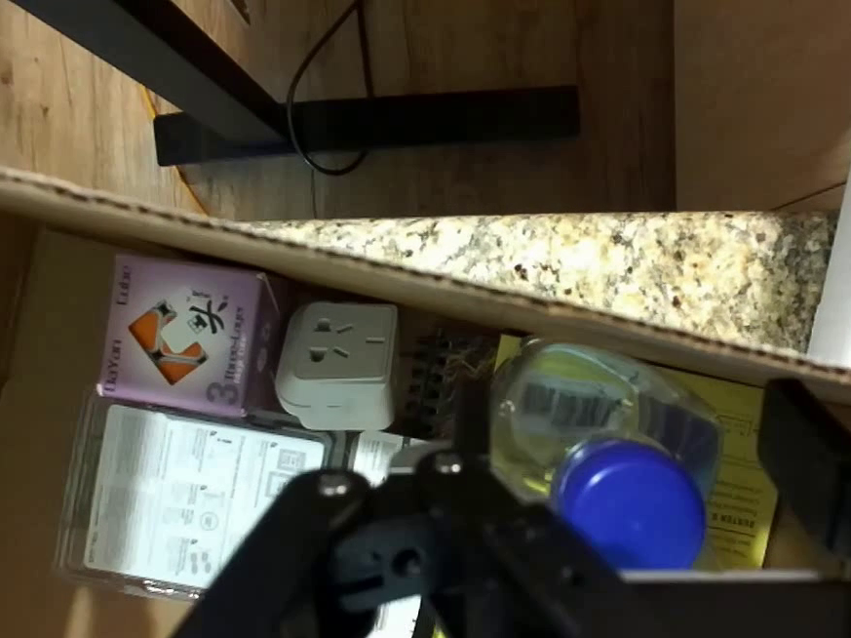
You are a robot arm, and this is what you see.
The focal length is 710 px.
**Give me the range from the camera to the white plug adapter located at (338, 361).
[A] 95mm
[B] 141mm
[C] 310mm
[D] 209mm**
C

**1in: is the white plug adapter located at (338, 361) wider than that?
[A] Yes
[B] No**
A

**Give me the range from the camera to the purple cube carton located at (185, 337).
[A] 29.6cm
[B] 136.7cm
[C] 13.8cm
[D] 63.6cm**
A

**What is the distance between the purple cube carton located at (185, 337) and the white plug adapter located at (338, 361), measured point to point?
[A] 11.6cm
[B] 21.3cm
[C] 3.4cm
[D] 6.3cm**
D

